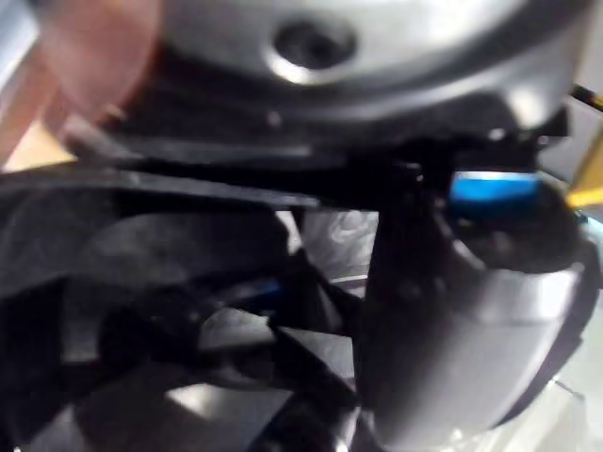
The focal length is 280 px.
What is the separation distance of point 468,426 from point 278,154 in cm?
6.3

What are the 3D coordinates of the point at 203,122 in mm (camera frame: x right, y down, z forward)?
(-19, -20, 47)

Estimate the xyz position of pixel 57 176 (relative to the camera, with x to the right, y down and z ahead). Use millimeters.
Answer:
(-54, -13, 58)

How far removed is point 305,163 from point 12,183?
0.204 ft

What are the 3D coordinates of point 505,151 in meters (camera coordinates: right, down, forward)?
(0.031, -0.015, 0.046)

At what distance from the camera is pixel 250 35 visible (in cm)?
3.6

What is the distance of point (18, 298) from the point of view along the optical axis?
0.076 meters

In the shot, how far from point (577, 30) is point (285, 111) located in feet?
0.127

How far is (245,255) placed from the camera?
0.097m

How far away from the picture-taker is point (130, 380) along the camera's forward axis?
3.47 inches

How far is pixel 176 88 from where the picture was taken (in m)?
0.043

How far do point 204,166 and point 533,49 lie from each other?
5.5 centimetres

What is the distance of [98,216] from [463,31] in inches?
3.44

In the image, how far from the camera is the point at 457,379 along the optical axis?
0.048 m

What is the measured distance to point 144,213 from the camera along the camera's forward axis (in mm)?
80

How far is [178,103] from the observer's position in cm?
4.5

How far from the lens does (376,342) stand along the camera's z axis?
61 millimetres
